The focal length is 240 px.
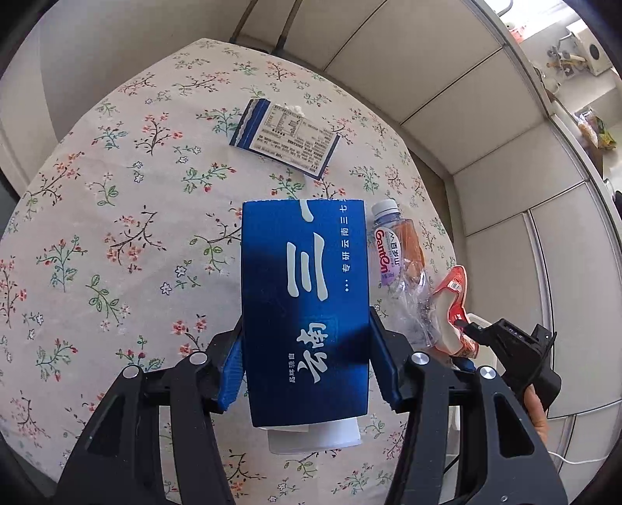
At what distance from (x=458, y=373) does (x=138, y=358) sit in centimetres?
19.3

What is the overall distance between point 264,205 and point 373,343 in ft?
0.250

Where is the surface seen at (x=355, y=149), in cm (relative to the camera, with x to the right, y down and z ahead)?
(6.5, -14.9, 31.6)

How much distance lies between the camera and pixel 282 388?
0.302 feet

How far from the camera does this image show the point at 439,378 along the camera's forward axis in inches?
2.48

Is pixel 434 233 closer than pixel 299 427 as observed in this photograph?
No

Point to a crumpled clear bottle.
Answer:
(400, 264)

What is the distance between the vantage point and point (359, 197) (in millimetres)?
296

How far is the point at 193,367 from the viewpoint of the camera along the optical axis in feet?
0.225

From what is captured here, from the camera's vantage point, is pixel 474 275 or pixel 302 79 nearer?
pixel 302 79

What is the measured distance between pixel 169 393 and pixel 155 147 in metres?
0.217

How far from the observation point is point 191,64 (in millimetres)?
228

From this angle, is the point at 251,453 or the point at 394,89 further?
the point at 394,89

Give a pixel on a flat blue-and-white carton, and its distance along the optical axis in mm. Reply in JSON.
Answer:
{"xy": [284, 138], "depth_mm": 221}

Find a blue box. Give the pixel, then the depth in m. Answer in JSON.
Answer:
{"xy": [305, 307], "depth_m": 0.099}

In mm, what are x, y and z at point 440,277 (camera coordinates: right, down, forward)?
(207, 38, 342)

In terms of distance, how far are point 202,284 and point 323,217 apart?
0.394 ft

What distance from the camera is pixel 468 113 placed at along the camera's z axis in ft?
2.321

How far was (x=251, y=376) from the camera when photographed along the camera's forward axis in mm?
91

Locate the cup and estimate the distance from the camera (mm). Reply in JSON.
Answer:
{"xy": [453, 295], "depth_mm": 255}

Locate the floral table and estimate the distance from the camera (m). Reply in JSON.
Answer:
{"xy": [117, 218], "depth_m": 0.147}

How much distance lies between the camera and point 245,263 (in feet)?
0.320
